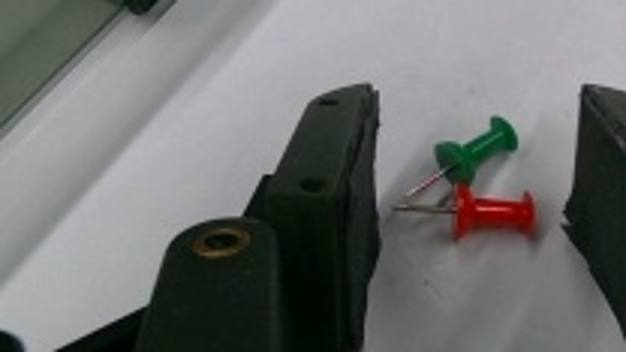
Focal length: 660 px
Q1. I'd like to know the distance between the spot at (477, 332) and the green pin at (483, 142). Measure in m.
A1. Measured point to point, the spot at (477, 332) and the green pin at (483, 142) are 0.032 m apart.

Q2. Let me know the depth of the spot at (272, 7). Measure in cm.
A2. In this image, the depth of the spot at (272, 7) is roughly 13.7 cm.

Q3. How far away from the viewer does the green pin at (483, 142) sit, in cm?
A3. Relative to the camera, the green pin at (483, 142) sits at a depth of 11.1 cm.

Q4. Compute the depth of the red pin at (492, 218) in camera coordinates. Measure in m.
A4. Seen from the camera, the red pin at (492, 218) lies at a depth of 0.105 m.

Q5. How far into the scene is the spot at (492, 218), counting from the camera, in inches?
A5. In this image, the depth of the spot at (492, 218) is roughly 4.1 in.

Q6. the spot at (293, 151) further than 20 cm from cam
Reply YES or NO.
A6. NO

